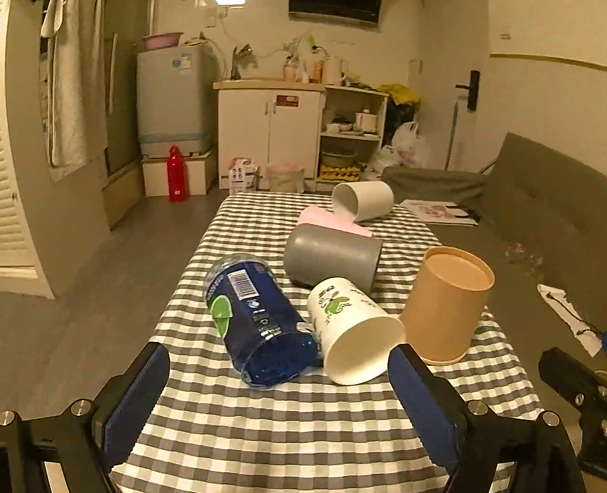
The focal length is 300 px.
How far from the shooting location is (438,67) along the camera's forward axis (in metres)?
1.73

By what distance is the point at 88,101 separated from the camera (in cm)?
100.1

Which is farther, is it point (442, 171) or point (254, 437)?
point (442, 171)

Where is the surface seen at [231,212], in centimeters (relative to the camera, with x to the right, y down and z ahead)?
(-12.8, -6.2, 52.2)

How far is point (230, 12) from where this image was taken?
1785 mm

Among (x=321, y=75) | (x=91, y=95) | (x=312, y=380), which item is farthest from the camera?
(x=321, y=75)

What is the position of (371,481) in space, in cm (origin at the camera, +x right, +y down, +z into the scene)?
(5.1, 15.8, 15.2)

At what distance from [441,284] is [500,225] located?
3.758ft

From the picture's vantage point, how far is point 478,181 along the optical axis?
1.25m

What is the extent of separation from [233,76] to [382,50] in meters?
1.25

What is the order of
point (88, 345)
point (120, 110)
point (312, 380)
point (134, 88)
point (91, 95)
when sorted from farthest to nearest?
point (134, 88)
point (120, 110)
point (91, 95)
point (88, 345)
point (312, 380)

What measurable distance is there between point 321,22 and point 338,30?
15.3 centimetres

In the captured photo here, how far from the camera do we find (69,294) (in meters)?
0.96

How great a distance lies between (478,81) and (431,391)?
1.89 meters

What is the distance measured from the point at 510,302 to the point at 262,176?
5.874ft

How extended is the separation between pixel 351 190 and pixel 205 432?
0.44 metres

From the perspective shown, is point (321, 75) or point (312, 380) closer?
point (312, 380)

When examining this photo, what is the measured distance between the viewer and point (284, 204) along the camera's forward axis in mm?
581

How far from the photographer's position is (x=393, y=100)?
79.23 inches

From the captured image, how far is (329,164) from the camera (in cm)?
219.3

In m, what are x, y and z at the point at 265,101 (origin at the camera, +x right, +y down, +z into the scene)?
(-0.244, -0.997, 1.854)

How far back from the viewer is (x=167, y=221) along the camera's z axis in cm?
161.5

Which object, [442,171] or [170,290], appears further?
[442,171]
